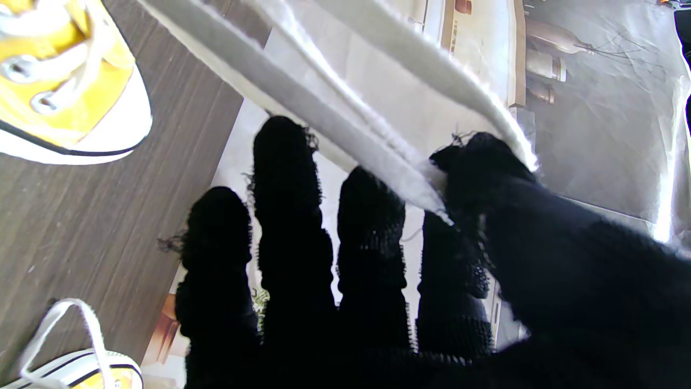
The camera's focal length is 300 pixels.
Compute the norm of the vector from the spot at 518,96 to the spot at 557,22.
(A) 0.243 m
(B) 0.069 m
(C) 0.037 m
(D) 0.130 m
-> (A) 0.243 m
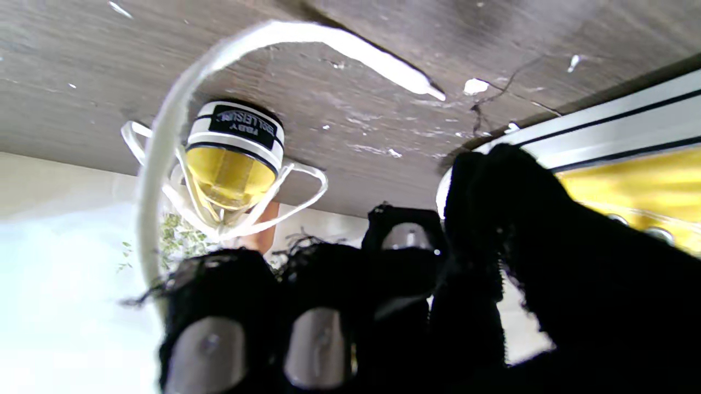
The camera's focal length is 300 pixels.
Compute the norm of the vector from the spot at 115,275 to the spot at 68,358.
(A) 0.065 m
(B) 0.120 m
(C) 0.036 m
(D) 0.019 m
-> (B) 0.120 m
